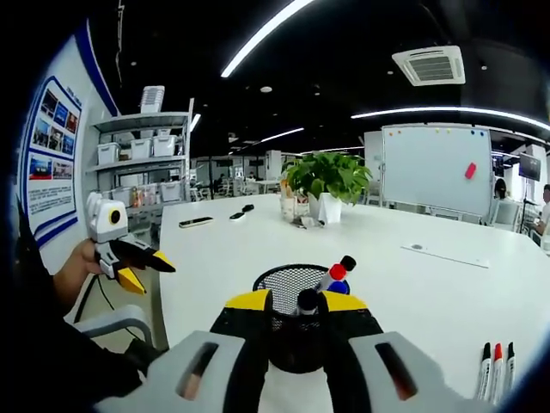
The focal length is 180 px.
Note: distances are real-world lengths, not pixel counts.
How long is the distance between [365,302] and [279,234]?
410 mm

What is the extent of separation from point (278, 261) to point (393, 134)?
4.291 ft

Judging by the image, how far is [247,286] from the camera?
1.024 ft

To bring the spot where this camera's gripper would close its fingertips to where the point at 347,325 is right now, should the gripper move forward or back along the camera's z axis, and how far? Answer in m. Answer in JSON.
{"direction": "back", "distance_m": 0.063}

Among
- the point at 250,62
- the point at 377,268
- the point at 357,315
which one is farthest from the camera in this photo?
the point at 250,62

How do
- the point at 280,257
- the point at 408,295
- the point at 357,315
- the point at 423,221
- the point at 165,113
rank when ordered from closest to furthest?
the point at 357,315 → the point at 408,295 → the point at 280,257 → the point at 423,221 → the point at 165,113

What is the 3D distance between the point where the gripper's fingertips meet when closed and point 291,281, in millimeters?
70

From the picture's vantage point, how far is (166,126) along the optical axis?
211.5 cm

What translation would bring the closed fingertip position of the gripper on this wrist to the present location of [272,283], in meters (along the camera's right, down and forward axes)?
(-0.028, 0.025, 0.058)

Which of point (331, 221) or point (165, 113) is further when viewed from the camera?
point (165, 113)

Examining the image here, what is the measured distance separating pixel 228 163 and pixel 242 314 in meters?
6.168

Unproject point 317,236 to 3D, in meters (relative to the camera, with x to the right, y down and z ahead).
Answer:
(0.098, 0.087, 0.595)

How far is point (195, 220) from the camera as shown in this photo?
0.782 m

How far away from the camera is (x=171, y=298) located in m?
0.249

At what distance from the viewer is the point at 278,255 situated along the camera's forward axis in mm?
457

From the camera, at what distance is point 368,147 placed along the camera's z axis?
4.911 metres

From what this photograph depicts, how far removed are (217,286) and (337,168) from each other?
55.1 cm

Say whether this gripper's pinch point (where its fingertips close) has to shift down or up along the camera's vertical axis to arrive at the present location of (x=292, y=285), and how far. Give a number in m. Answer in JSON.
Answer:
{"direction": "down", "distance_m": 0.029}

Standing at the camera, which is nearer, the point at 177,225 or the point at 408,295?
the point at 408,295

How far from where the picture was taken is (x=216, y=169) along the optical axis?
18.294 ft

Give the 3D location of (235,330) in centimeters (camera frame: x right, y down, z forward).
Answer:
(-2.2, 5.1, 6.1)

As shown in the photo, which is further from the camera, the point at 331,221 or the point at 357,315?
the point at 331,221

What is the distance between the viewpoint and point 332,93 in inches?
118.40

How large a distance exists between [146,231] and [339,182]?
8.301ft

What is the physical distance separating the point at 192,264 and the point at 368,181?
0.699 m

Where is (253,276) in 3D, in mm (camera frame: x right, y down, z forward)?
(-71, 137, 351)

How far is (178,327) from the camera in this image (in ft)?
0.610
